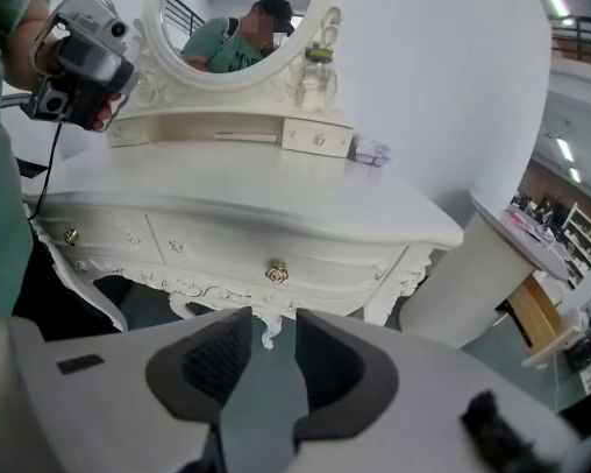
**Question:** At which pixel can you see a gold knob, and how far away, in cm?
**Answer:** (277, 273), 23 cm

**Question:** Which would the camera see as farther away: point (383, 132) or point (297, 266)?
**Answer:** Point (383, 132)

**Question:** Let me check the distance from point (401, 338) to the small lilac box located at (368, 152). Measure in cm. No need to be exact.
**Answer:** ~44 cm

